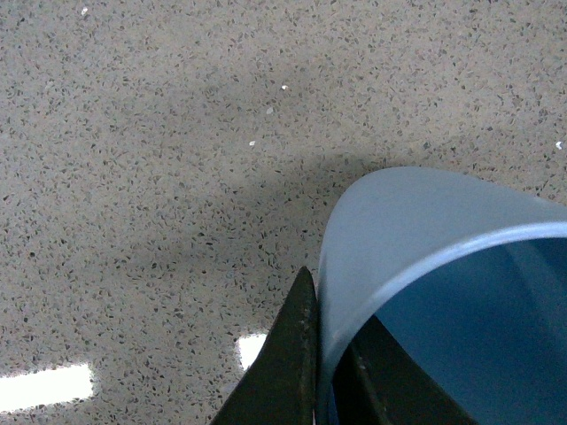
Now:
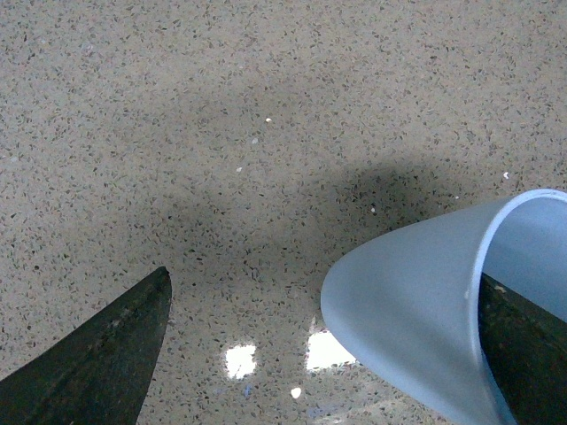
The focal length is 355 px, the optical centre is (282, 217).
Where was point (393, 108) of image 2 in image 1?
[427, 70]
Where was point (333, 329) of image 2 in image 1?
hidden
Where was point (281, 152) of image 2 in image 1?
[299, 123]
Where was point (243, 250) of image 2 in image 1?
[258, 233]
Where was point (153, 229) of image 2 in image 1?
[158, 211]
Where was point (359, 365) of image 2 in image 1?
hidden
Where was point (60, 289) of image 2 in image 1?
[58, 278]
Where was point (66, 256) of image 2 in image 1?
[63, 241]
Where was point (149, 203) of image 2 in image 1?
[153, 182]
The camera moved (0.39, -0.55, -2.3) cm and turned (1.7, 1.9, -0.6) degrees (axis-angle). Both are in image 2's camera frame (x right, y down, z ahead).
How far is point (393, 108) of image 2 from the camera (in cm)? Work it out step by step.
In image 1: (427, 70)
Lens distortion: small
Corrected for the turn = (427, 70) rotated by (-1.7, -1.9, 0.6) degrees = (413, 85)
Shift in y = 85 − 108 = -23 px
Pixels from centre = 85 − 217 = -132 px
Depth = (focal length × move down − pixels from centre × move ahead) / shift = (355 × (-0.55) − (-132) × (-2.3)) / (-23) = (-195.25 − 303.6) / (-23) = -498.85 / (-23) = 21.7 cm
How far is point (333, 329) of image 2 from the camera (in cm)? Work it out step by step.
In image 1: hidden, so can't triangulate
Estimated depth ≈ 17.8 cm
